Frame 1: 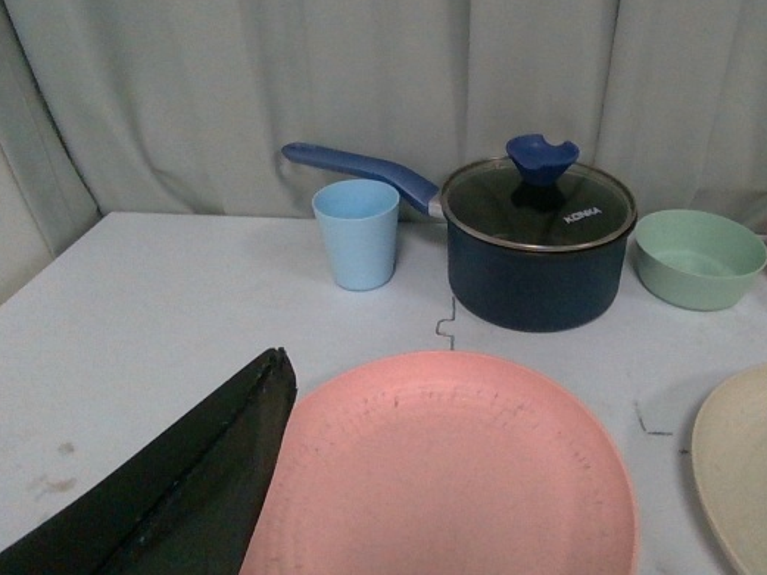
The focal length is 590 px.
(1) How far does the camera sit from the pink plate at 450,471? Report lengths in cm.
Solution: Roughly 38.0 centimeters from the viewpoint.
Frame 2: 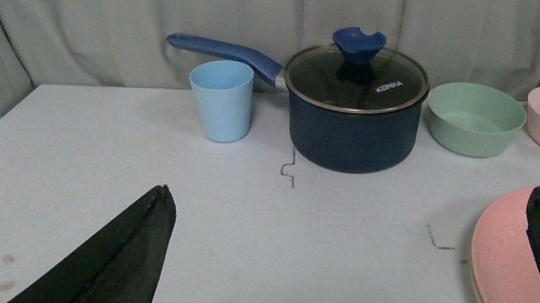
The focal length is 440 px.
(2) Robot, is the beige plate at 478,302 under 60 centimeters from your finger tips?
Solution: Yes
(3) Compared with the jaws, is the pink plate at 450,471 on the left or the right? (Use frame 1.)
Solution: Left.
